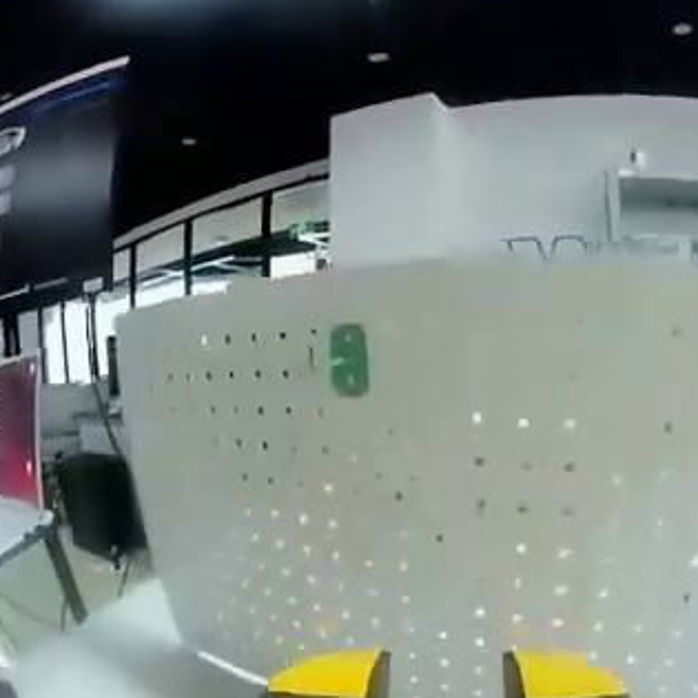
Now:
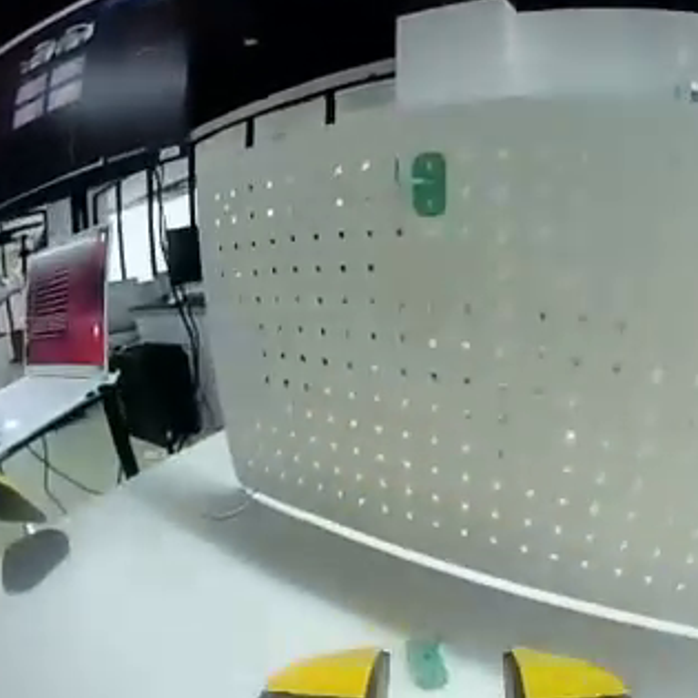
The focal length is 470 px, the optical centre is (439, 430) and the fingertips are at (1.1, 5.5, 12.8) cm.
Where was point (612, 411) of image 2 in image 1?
[565, 552]
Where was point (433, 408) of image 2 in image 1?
[369, 564]
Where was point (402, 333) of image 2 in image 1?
[333, 497]
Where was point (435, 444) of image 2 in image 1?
[375, 596]
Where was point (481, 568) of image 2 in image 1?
out of view
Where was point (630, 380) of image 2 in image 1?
[582, 520]
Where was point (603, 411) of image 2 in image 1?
[555, 553]
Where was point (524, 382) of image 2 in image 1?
[466, 533]
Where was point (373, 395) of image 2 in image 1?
[307, 554]
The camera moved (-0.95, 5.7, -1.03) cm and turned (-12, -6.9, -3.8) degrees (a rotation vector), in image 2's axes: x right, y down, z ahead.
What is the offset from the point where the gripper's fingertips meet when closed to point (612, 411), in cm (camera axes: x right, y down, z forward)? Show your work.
Match in image 1: (565, 552)
Lens distortion: too large to triangulate
Depth ≈ 28.4 cm
Right of the camera ≈ 10.9 cm
Down from the camera ≈ -1.3 cm
Offset = (right, down, depth) - fingertips = (10.9, -1.3, 28.4) - (1.1, 5.5, 12.8) = (9.8, -6.8, 15.6) cm
Between the fingers? no
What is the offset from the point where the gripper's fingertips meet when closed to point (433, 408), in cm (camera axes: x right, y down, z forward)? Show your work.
Match in image 1: (369, 564)
Lens distortion: too large to triangulate
Depth ≈ 34.8 cm
Right of the camera = (x - centre x) · depth / focal length = (433 - 439) · 34.8 / 470 = -0.4 cm
Down from the camera = (y - centre y) · depth / focal length = (408 - 430) · 34.8 / 470 = -1.6 cm
Offset = (right, down, depth) - fingertips = (-0.4, -1.6, 34.8) - (1.1, 5.5, 12.8) = (-1.5, -7.1, 22.0) cm
Between the fingers? no
